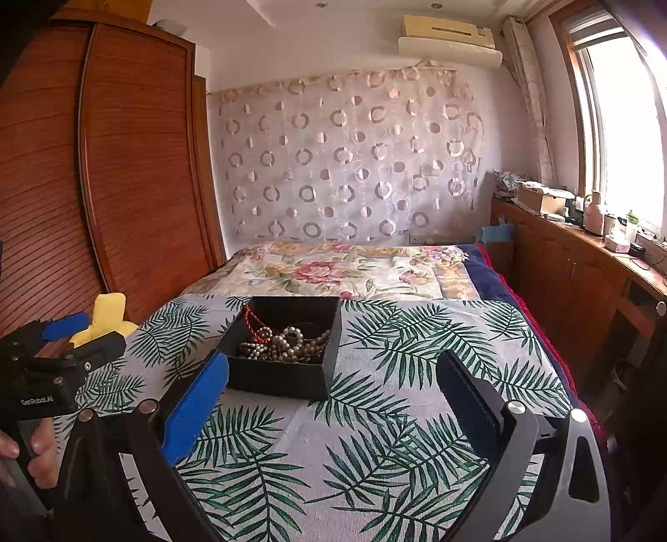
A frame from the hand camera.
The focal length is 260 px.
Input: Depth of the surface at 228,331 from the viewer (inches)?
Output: 11.3in
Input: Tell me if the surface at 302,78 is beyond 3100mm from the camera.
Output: no
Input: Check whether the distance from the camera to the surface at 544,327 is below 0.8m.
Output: no
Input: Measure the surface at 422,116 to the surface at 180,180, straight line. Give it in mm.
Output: 1773mm
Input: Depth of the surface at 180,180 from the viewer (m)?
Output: 1.079m
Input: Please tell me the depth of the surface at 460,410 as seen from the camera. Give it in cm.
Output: 7.6cm
